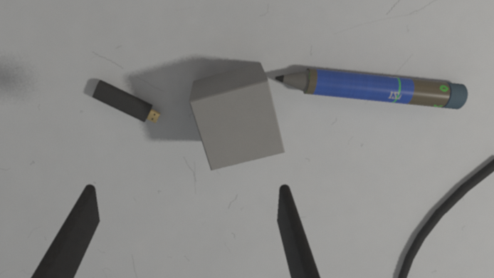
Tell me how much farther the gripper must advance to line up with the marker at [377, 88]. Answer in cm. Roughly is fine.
12

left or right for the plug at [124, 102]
left

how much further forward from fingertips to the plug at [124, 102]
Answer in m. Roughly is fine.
0.13

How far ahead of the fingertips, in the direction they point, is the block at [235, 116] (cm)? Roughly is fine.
9

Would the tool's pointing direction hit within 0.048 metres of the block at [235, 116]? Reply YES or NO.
YES.

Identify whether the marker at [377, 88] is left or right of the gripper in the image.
right

